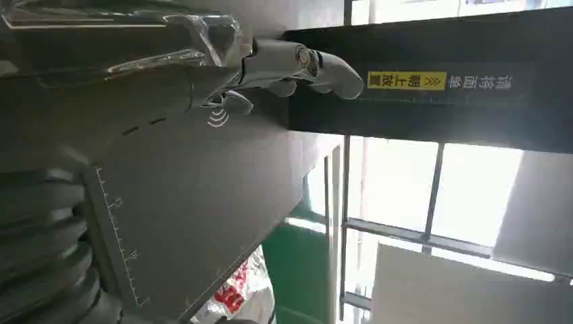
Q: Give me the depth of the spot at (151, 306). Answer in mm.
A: Around 250 millimeters.
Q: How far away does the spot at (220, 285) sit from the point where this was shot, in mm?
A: Around 357 millimeters.
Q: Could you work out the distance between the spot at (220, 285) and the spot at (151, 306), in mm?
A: Around 115 millimeters.
